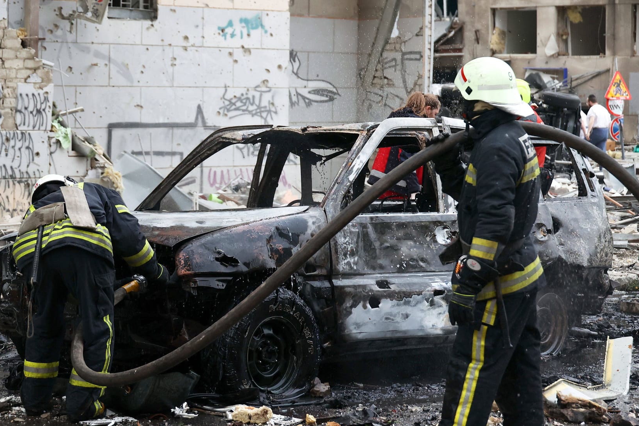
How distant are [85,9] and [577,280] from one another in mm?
7646

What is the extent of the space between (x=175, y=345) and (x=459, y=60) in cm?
2934

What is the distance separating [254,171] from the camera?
22.0 ft

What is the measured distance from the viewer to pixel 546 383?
19.2ft

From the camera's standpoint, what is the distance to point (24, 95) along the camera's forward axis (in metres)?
10.9

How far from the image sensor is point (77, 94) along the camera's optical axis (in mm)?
12098

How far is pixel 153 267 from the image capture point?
487cm

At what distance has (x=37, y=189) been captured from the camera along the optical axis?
505 centimetres

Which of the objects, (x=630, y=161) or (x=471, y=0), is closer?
(x=630, y=161)

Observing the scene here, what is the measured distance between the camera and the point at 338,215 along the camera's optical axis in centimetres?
429

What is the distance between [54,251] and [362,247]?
1.82 m

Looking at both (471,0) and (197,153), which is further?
(471,0)

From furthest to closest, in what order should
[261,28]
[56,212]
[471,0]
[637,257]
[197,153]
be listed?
[471,0]
[261,28]
[637,257]
[197,153]
[56,212]

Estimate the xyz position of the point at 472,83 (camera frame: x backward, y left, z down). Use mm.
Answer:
(-4075, -703, -593)

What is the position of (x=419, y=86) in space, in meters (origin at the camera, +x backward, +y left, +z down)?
(-16.29, -1.83, -2.33)

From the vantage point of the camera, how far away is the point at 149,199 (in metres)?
6.41

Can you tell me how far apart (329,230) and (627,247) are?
27.1 ft

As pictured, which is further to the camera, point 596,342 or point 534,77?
point 534,77

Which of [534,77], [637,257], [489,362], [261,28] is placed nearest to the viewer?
[489,362]

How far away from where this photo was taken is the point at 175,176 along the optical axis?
6.36m

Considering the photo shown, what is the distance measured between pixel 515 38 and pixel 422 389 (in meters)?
28.8

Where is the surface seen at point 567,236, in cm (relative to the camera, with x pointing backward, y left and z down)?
(-641, -179, 17)

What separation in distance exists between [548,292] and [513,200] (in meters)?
2.67
